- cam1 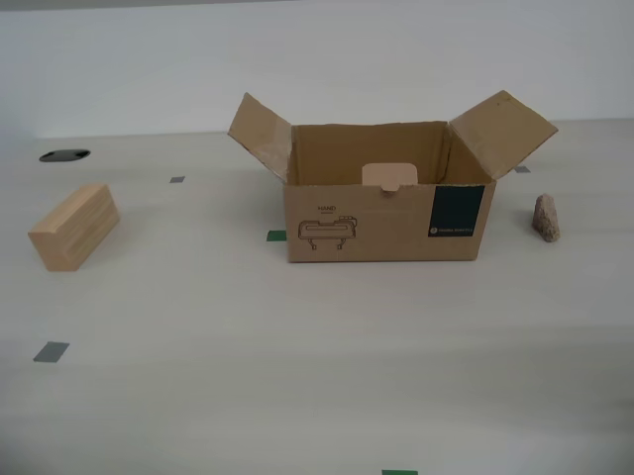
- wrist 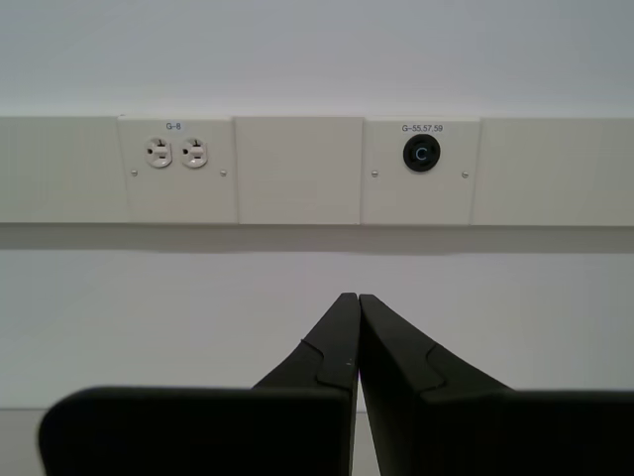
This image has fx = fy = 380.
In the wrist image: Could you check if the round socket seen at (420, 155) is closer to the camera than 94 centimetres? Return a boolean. true
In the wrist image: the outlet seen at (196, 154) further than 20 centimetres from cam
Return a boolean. true
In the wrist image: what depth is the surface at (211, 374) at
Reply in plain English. Looks like 57.6 centimetres.
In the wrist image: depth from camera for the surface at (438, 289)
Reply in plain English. It's about 54.0 centimetres away.
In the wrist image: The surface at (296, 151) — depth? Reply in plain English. 43.0 centimetres or so.
